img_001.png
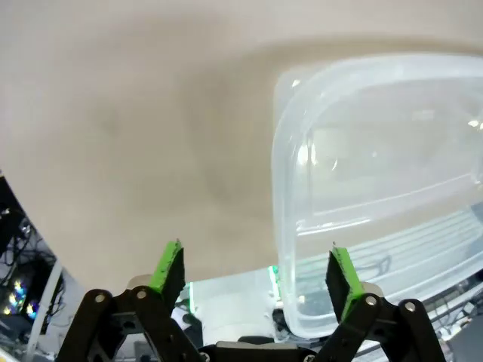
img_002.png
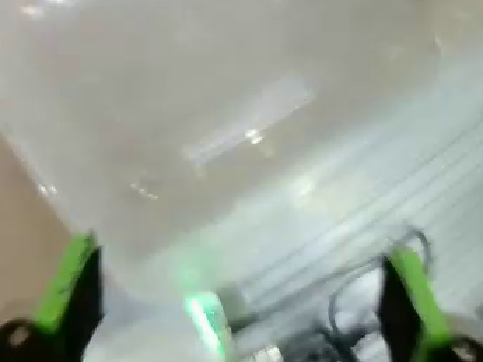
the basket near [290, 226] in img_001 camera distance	250 millimetres
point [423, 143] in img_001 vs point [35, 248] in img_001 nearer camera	point [423, 143] in img_001
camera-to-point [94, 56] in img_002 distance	317 millimetres
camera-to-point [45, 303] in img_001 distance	1120 millimetres
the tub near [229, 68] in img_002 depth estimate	351 millimetres
